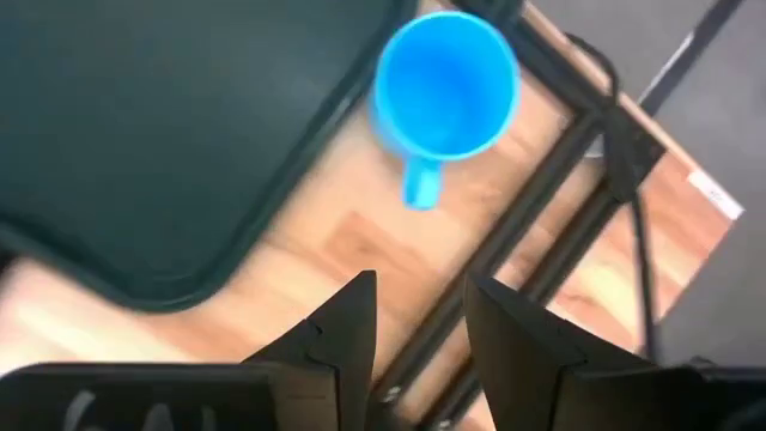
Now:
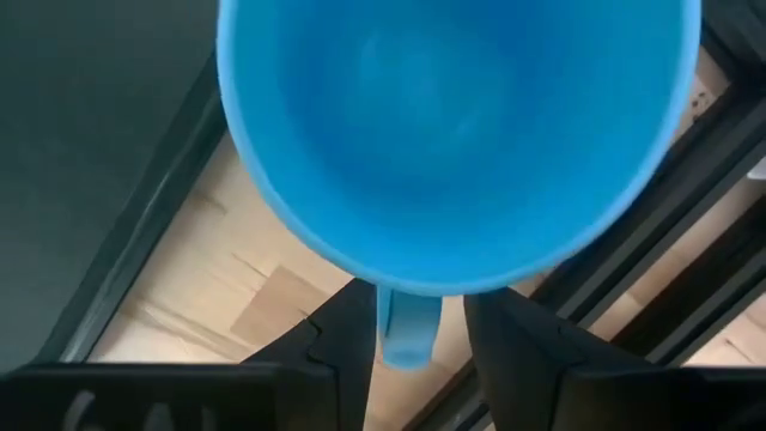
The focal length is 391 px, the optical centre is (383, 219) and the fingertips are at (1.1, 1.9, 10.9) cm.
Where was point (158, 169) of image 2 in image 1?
[295, 152]
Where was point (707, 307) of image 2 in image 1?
[579, 229]
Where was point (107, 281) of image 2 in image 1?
[251, 225]
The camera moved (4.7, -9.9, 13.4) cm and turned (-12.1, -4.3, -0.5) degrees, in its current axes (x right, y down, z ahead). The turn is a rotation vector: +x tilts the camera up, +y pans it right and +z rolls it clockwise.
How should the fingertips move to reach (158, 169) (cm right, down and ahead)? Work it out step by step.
Same point in image 1: (295, 152)
Lens distortion: small
Without the rotation = (295, 152) rotated by (12.1, 4.3, 0.5) degrees = (322, 63)
Shift in x = 322 - 158 = 164 px
Pixels from centre = 322 - 383 = -61 px
Depth = (focal length · move right - pixels from centre · move ahead) / shift = (391 · 4.7 - (-61) · 13.4) / 164 = (1837.7 - (-817.4)) / 164 = 2655.1 / 164 = 16.2 cm
Right of the camera = (x - centre x) · depth / focal length = (158 - 383) · 16.2 / 391 = -9.3 cm
Down from the camera = (y - centre y) · depth / focal length = (169 - 219) · 16.2 / 391 = -2.1 cm
From the fingertips = (right, down, depth) - fingertips = (-9.3, -2.1, 16.2) - (1.1, 1.9, 10.9) = (-10.4, -4.0, 5.3) cm
If I closed now, would that point be between the fingertips? no
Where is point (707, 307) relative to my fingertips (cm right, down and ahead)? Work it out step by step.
Same point in image 1: (579, 229)
Lens distortion: small
Without the rotation = (579, 229) rotated by (12.1, 4.3, 0.5) degrees = (621, 146)
Shift in y = 146 - 307 = -161 px
Pixels from centre = 146 - 219 = -73 px
Depth = (focal length · move down - pixels from centre · move ahead) / shift = (391 · (-9.9) - (-73) · 13.4) / (-161) = (-3870.9 - (-978.2)) / (-161) = -2892.7 / (-161) = 18.0 cm
Right of the camera ≈ 15.2 cm
Down from the camera ≈ 4.1 cm
From the fingertips = (right, down, depth) - fingertips = (15.2, 4.1, 18.0) - (1.1, 1.9, 10.9) = (14.1, 2.2, 7.1) cm
If I closed now, would that point be between the fingertips? no
